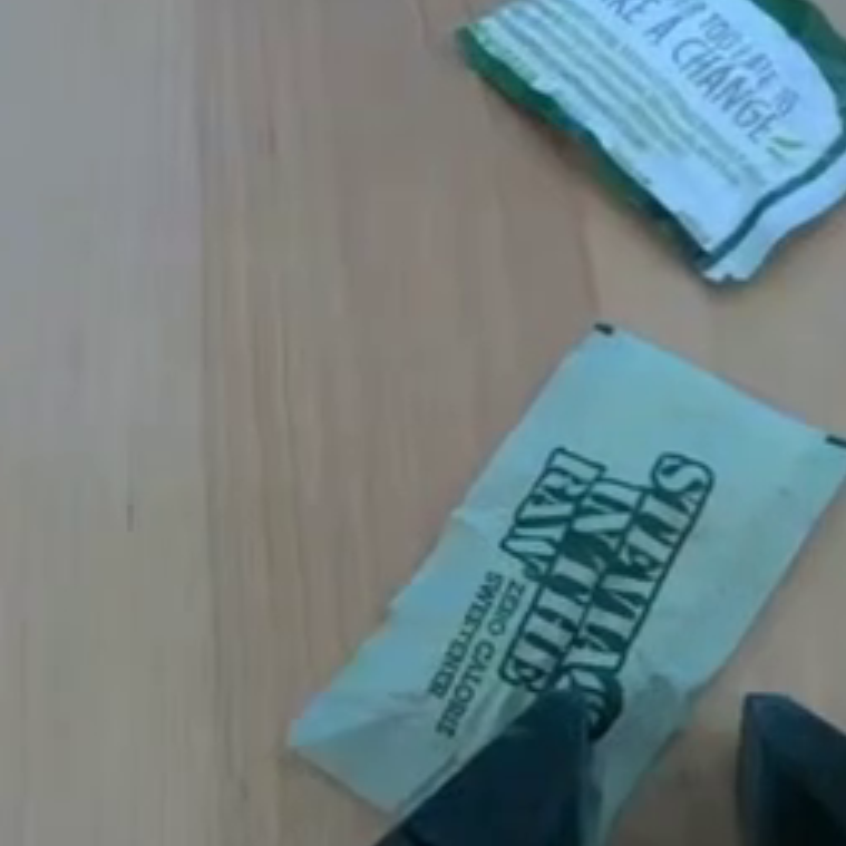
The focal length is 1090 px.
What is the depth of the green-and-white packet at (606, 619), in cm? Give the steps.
Real size ≈ 3.1 cm
Opposite edges: (455, 513), (701, 687)
Apparent size = √((701 − 455)² + (687 − 513)²) = 301 px
Distance from the camera = focal length × real size ÷ apparent size = 1090 × 3.1 ÷ 301 = 11.2 cm
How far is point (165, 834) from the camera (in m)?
0.103
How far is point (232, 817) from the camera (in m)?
0.104
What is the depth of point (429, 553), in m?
0.114
